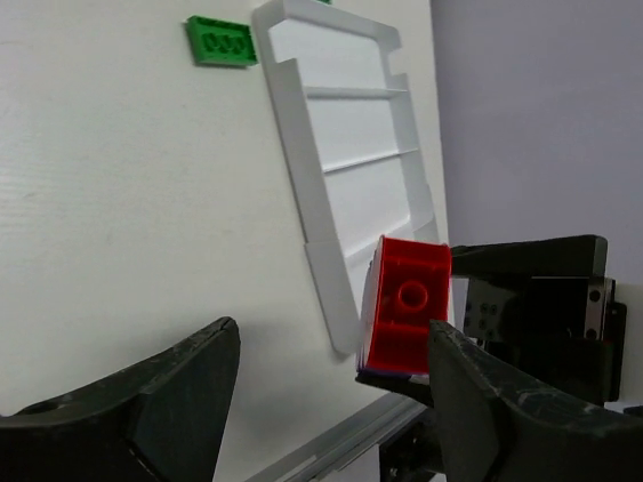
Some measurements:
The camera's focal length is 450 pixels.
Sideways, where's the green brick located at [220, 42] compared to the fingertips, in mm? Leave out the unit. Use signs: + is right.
-100

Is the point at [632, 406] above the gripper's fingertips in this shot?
no

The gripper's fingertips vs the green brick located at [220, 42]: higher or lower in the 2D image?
lower

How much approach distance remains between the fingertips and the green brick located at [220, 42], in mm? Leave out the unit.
293

